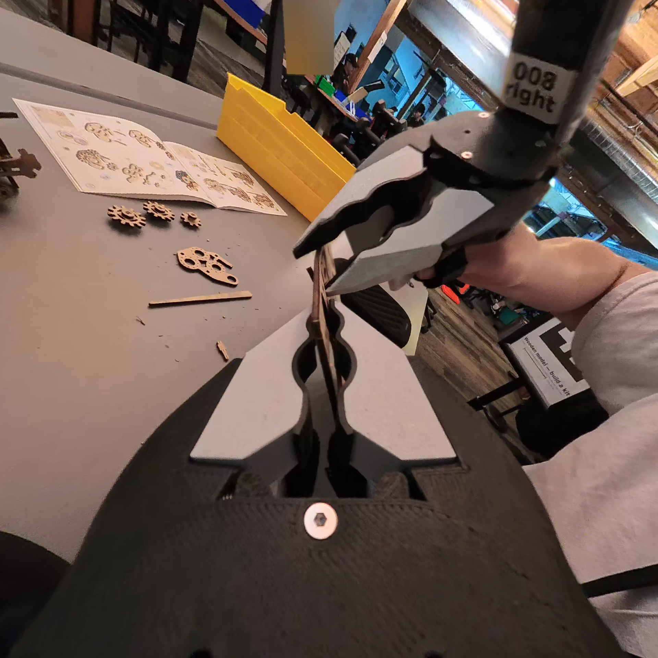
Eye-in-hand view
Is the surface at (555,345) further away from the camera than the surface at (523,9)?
yes
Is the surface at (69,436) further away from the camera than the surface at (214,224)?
no
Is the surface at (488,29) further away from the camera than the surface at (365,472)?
yes
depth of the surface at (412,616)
40 mm
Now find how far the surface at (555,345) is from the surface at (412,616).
844 mm
